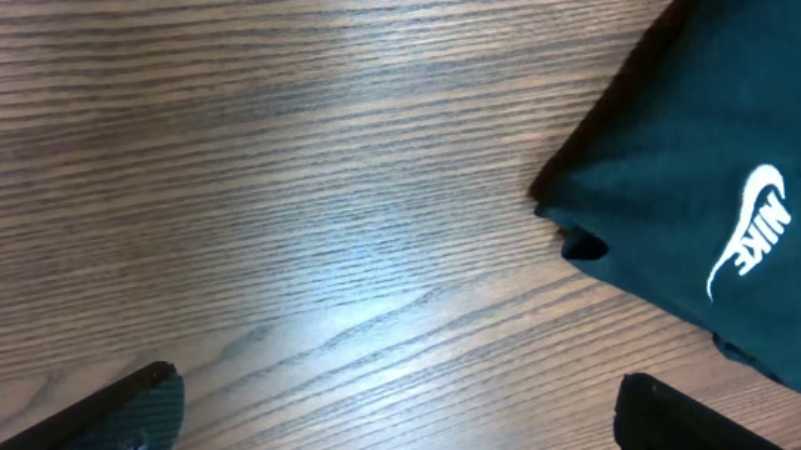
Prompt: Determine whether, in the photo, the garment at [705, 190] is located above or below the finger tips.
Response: above

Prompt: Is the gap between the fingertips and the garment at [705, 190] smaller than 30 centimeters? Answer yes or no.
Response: yes

